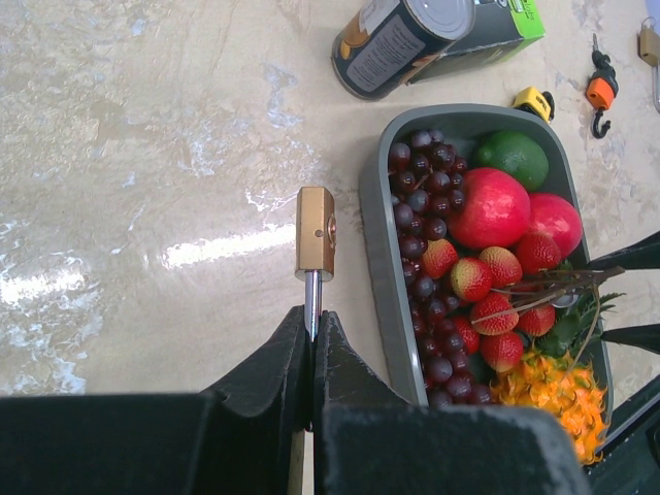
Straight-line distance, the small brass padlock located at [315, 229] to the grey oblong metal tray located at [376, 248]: 21.8 centimeters.
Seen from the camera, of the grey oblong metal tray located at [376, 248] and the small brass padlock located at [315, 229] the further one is the grey oblong metal tray.
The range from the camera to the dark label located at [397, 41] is 31.0 centimeters.
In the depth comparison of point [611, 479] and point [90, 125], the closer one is point [90, 125].
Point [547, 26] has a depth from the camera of 55.6 centimeters.
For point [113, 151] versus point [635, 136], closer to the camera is point [113, 151].
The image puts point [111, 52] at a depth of 28.8 centimeters.
